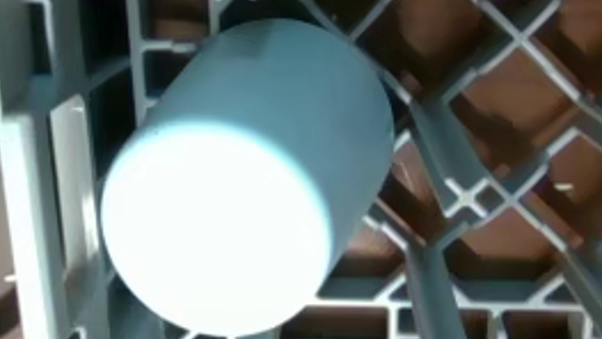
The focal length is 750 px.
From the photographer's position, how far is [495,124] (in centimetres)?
27.0

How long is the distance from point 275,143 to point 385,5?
96mm

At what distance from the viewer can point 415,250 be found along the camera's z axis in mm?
273

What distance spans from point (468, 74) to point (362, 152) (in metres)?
0.07

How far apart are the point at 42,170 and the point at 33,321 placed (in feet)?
0.13

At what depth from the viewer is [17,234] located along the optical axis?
0.590ft

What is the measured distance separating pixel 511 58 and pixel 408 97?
0.04 m

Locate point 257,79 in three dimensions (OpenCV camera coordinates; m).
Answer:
(-0.011, -0.023, 0.187)

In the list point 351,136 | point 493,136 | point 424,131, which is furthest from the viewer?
point 493,136

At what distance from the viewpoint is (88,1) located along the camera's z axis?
220 mm

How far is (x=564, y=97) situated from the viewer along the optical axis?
10.48 inches

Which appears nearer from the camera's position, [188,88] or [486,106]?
[188,88]

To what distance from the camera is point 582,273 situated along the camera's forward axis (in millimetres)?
253

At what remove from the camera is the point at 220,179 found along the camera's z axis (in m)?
0.17

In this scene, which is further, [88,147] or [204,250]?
[88,147]

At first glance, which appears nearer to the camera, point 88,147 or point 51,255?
point 51,255

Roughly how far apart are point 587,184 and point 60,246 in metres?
0.19

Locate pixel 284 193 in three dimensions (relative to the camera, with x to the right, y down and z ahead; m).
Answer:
(-0.004, 0.005, 0.166)

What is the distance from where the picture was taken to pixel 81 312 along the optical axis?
207 mm

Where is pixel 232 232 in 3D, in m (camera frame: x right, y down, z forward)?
(-0.016, 0.014, 0.170)

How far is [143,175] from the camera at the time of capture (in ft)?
0.56

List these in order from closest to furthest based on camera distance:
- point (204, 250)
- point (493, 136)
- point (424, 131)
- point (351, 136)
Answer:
point (204, 250), point (351, 136), point (424, 131), point (493, 136)

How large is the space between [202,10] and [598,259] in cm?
15.8
